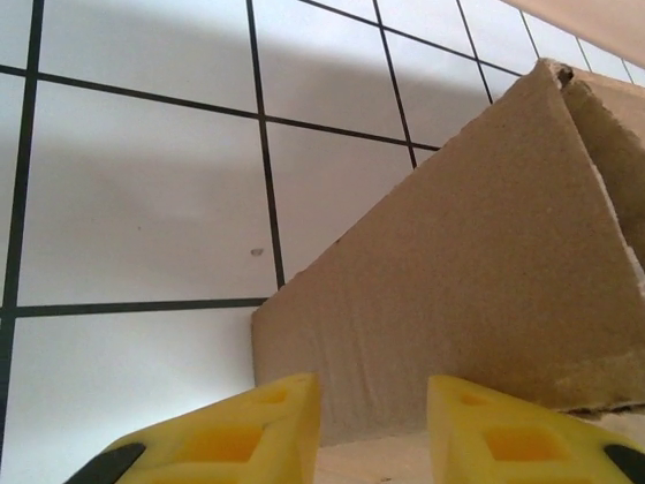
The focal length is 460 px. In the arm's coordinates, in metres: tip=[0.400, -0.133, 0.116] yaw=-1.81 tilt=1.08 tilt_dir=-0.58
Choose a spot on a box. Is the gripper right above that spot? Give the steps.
Box: at (538, 265)
Going straight down, the gripper lands at: (222, 436)
Error right in the picture: about 0.009 m
Error up in the picture: about 0.018 m
Picture right, in the arm's axes = (cos(yaw), sin(yaw)) = (cos(-1.81), sin(-1.81)) = (-0.237, -0.972)
Picture up, in the arm's axes = (-sin(yaw), cos(yaw)) = (0.972, -0.237)
Move = error right * picture right + error up * picture up = 0.009 * (-0.237, -0.972) + 0.018 * (0.972, -0.237) = (0.015, -0.013) m
Goal = tip + move = (0.400, -0.133) + (0.015, -0.013) = (0.415, -0.146) m
Distance to move = sqrt(0.015^2 + (-0.013)^2) = 0.01985 m
Lined up (within 0.02 m)? 0.01985 < 0.02, so yes
